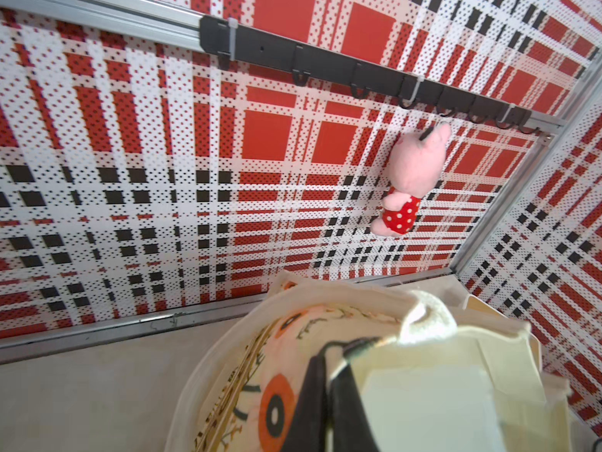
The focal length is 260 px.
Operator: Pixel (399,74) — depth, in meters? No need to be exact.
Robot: 0.35 m
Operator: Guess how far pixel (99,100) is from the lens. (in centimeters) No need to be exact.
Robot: 30 cm
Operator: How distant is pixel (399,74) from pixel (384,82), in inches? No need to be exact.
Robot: 1 in
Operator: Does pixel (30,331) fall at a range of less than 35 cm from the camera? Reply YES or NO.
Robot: NO
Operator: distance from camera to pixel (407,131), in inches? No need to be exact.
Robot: 18 in
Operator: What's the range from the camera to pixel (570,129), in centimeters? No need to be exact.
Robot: 55 cm
